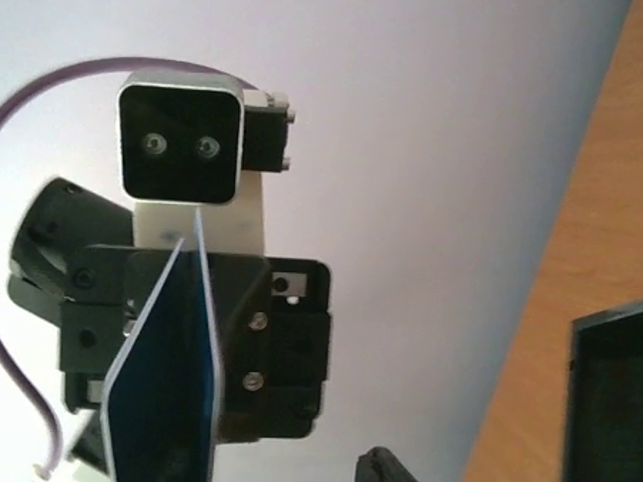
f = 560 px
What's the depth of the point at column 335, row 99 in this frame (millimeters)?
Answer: 680 mm
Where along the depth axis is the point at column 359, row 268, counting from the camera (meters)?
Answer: 0.706 m
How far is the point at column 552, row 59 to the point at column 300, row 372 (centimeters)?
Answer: 61.3 cm
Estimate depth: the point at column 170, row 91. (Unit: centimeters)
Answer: 18.1 cm
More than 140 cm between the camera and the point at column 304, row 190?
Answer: no
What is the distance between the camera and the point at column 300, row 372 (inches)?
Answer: 8.4 in
